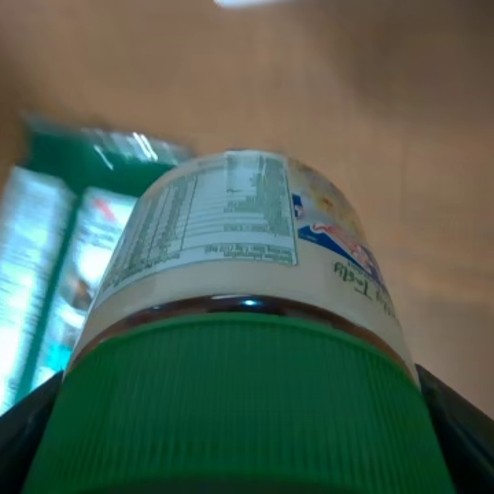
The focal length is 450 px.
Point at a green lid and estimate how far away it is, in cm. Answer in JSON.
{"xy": [227, 402], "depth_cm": 5.6}
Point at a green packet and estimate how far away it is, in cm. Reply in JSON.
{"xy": [89, 169], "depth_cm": 34.0}
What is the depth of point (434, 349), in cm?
30.7
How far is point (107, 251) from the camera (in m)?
0.324
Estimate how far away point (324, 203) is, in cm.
9.4
